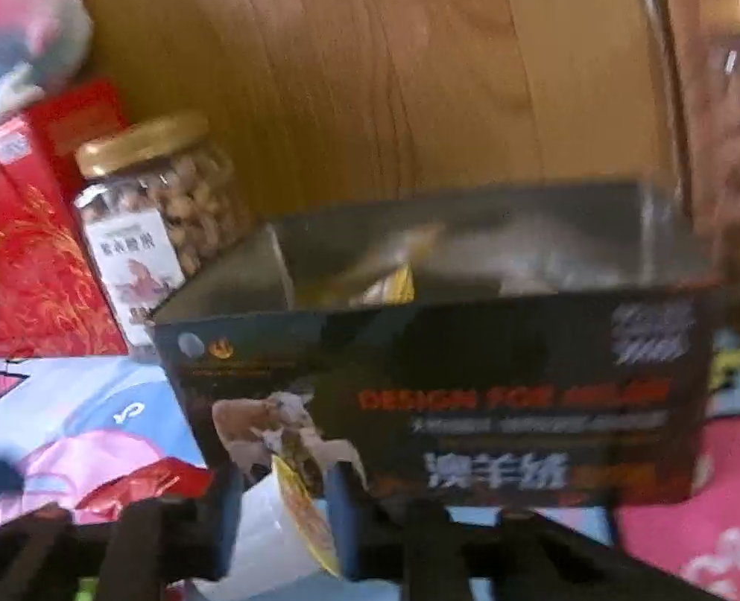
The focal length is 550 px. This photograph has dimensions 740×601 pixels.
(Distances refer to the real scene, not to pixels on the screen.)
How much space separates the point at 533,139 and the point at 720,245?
14.6 cm

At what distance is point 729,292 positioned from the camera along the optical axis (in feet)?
0.81

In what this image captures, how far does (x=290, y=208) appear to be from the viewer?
41.9 centimetres

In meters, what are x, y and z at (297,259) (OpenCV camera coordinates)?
(-0.038, -0.022, 0.291)

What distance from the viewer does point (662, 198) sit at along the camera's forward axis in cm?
21.0

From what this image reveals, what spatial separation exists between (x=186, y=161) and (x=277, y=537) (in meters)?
0.23

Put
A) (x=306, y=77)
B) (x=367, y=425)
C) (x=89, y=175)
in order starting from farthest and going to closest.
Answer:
(x=306, y=77)
(x=89, y=175)
(x=367, y=425)

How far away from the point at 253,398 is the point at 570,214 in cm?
16.0

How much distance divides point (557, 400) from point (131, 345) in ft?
0.92

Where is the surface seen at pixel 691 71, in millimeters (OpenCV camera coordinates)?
(201, -141, 277)

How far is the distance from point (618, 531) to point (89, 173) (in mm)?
325

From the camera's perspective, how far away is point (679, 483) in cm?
15.9

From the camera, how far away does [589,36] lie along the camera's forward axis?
30.1 cm

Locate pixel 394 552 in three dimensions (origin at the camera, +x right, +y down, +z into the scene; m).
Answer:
(0.005, 0.041, 0.084)

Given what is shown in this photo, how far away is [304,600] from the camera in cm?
16.1

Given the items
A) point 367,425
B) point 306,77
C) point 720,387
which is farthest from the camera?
point 306,77

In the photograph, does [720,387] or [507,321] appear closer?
[507,321]

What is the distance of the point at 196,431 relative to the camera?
8.19 inches

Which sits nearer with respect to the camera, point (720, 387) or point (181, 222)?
point (720, 387)

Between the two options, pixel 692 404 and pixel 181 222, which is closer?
pixel 692 404

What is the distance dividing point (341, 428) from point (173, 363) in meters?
0.07

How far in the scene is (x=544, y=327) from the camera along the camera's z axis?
15.0 centimetres

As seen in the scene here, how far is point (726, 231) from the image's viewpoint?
238mm
